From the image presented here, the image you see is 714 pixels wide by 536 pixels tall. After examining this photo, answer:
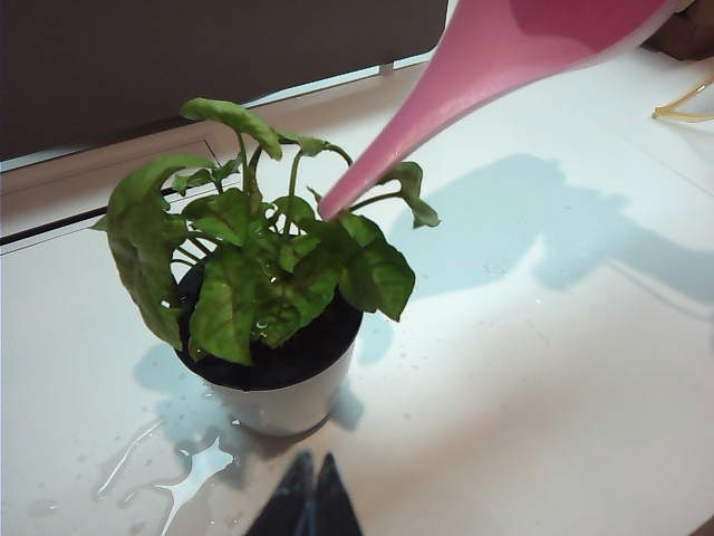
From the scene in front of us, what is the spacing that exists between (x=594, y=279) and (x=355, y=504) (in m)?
0.341

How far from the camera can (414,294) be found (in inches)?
20.69

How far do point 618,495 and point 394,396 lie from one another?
0.189m

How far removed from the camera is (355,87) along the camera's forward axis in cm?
80.8

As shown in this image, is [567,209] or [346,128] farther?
[346,128]

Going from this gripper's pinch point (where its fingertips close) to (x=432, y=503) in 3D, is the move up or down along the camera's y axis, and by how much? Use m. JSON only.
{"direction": "down", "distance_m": 0.140}

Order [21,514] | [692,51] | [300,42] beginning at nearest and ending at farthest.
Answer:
1. [21,514]
2. [300,42]
3. [692,51]

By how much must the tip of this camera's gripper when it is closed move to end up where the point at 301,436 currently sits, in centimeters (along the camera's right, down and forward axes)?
(-4.4, 10.0, 32.7)

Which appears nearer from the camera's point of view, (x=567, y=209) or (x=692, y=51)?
(x=567, y=209)

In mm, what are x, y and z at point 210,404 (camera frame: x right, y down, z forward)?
(-135, 117, 439)

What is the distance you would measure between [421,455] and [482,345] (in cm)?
12.5

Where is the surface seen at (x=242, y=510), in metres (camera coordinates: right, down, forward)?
(-0.093, 0.181, 0.382)

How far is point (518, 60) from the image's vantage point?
1.091 ft

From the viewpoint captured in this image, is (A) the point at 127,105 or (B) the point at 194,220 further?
(A) the point at 127,105

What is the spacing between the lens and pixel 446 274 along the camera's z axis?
0.546 metres

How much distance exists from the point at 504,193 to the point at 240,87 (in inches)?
15.50

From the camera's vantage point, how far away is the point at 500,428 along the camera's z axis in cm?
43.0

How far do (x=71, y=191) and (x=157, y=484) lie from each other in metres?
0.402

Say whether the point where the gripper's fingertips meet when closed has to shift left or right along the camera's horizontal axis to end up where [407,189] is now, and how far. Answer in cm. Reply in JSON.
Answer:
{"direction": "right", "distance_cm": 3.6}

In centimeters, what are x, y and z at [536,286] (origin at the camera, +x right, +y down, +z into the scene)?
(17.9, 1.8, 53.7)

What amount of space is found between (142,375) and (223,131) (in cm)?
39.0

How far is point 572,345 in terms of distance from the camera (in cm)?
48.7

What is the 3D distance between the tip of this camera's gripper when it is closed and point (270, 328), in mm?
172

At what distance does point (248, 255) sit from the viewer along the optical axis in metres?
0.264

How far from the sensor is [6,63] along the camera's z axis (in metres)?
0.557

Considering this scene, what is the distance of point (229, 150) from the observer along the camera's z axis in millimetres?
688

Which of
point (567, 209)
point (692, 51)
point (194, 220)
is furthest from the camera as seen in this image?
point (692, 51)
